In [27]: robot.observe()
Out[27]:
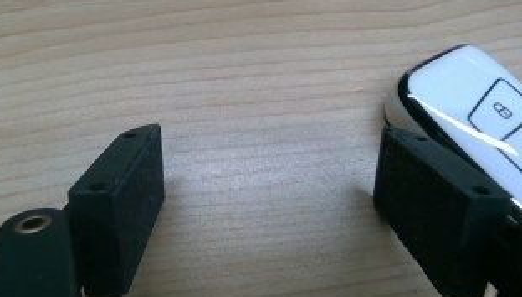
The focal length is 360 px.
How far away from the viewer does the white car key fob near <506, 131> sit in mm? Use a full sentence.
The estimated depth of the white car key fob near <506, 131> from the camera is 105 millimetres.
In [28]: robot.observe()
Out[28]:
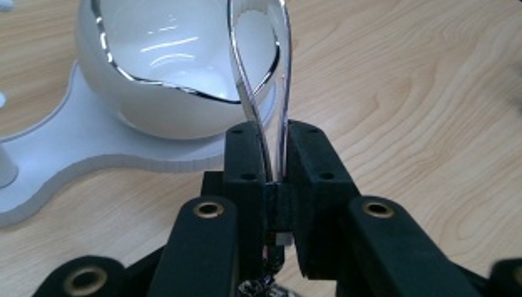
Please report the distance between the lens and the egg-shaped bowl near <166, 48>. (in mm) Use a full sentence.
From the viewpoint of this photo, the egg-shaped bowl near <166, 48> is 282 millimetres away.
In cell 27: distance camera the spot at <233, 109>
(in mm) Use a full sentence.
The camera is separated from the spot at <233, 109> by 122 millimetres.
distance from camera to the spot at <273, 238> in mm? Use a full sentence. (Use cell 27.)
From the lens, the spot at <273, 238> is about 104 millimetres away.
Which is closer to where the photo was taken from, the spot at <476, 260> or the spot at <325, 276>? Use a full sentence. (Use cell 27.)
The spot at <476, 260> and the spot at <325, 276> differ in depth, and the closer of them is the spot at <476, 260>.
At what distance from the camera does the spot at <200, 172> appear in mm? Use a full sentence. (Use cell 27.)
Measured from the camera, the spot at <200, 172> is 112 millimetres away.
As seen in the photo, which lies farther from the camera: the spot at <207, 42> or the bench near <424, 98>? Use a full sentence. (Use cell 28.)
Comparing how far the spot at <207, 42> and the bench near <424, 98> are from the camera, the farther is the bench near <424, 98>.
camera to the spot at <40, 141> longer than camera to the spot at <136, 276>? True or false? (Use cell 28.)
True.
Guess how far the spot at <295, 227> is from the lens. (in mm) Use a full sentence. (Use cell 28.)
The range from the camera to the spot at <295, 227> is 91 millimetres.
